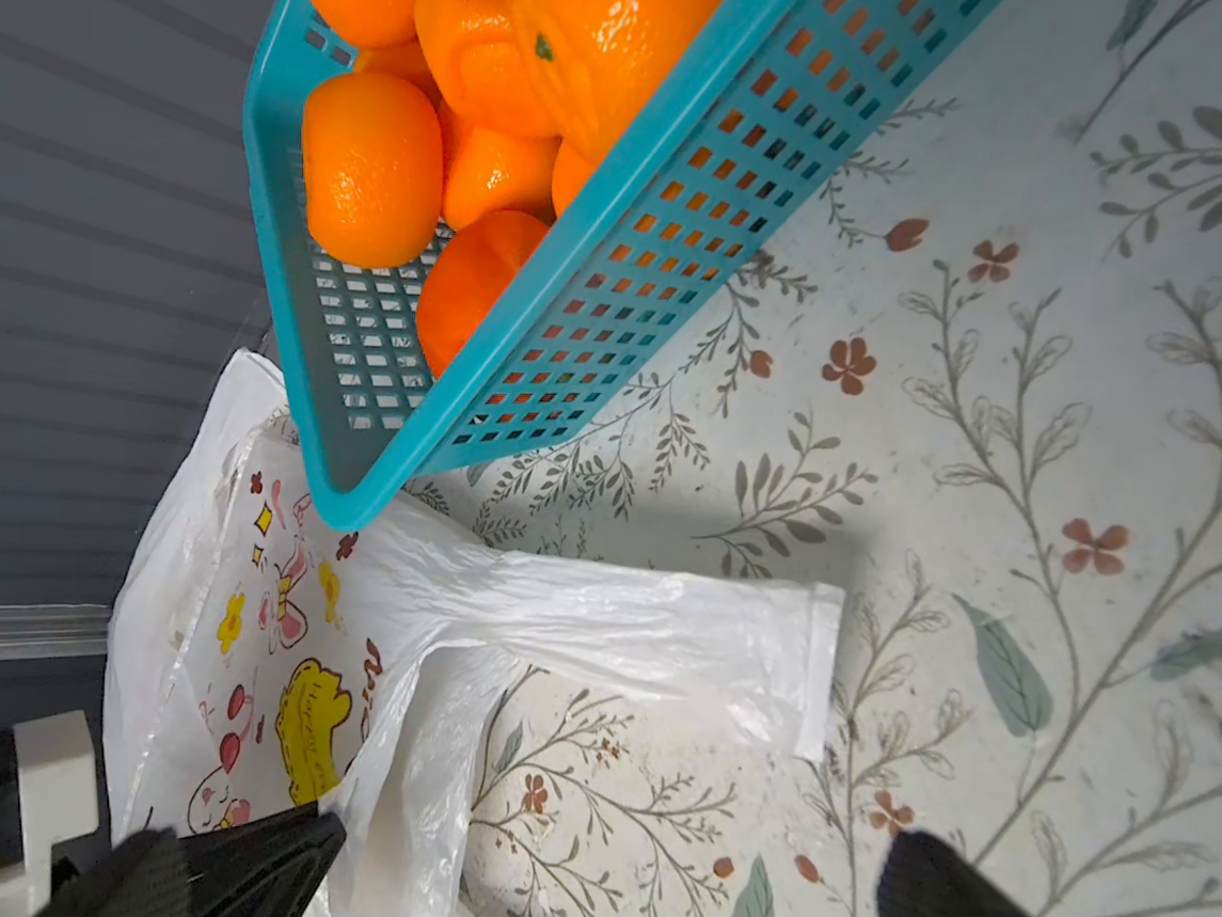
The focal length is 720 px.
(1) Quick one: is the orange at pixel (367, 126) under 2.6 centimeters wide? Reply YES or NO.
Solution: NO
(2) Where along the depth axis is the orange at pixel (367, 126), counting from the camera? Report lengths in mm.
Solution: It's about 281 millimeters away.
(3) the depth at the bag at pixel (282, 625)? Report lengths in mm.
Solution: It's roughly 464 millimeters from the lens.
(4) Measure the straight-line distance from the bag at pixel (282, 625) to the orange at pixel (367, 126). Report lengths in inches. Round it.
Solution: Somewhere around 12 inches.
